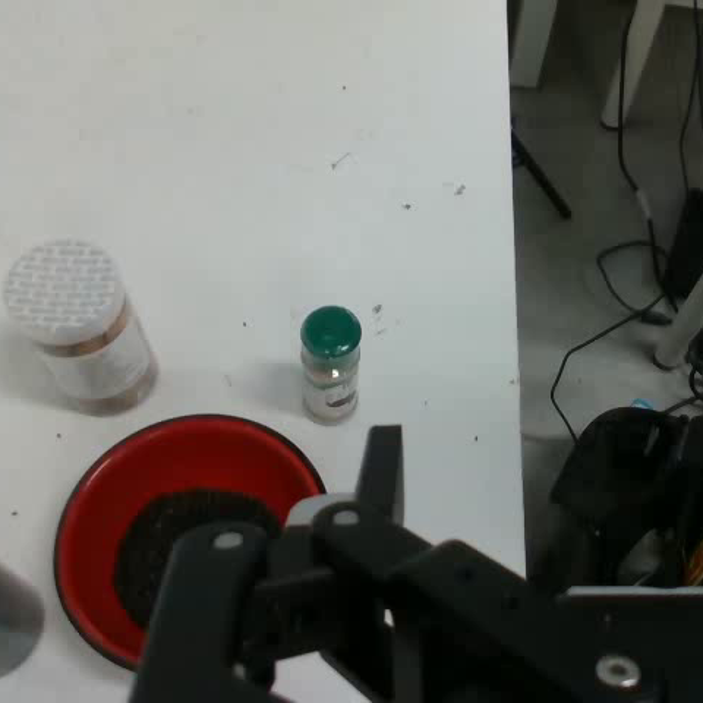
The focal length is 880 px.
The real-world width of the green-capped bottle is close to 34 mm.
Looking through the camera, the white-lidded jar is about 503 mm away.
